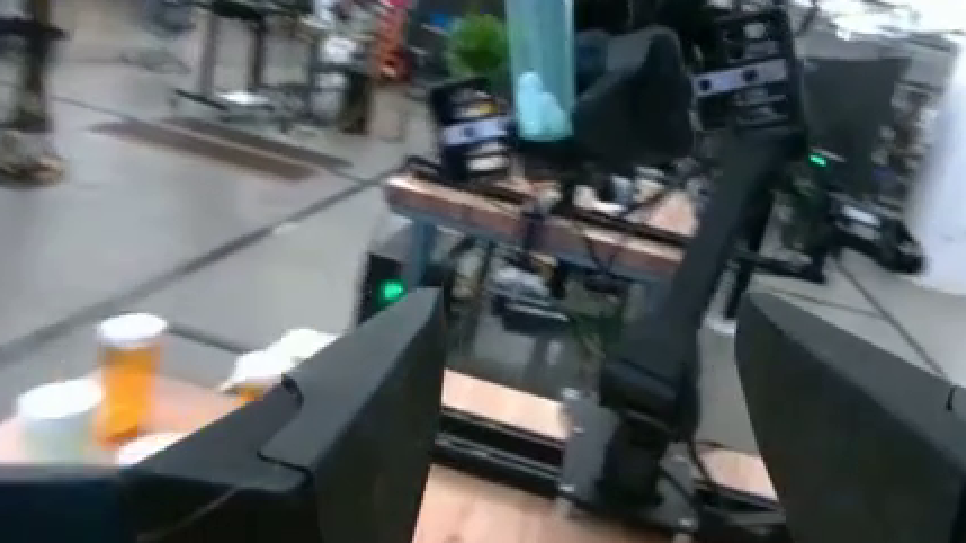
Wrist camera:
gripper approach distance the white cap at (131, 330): 23cm.
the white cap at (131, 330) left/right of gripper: Left.
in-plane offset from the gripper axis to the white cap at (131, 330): Left 22cm / down 13cm.
